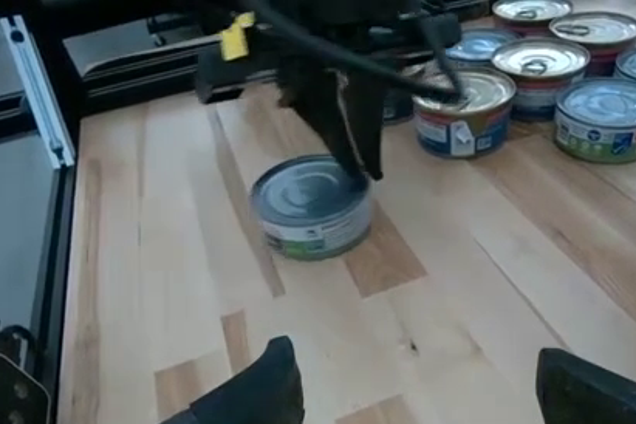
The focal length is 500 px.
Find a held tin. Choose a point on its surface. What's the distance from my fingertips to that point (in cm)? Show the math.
Where the fingertips would meet: at (428, 363), depth ≈ 10.9 cm
Held tin: at (314, 208), depth ≈ 33.7 cm
Ahead = object depth - fingertip depth = 33.7 - 10.9 = 22.8 cm
Right of the fingertips ≈ -5.4 cm
Down from the fingertips ≈ -6.6 cm
Straight-line distance = √(ahead² + right² + down²) = √(22.8² + (-5.4)² + (-6.6)²) = 24.3 cm
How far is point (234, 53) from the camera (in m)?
0.29
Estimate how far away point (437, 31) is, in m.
0.34
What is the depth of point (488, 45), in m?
0.50
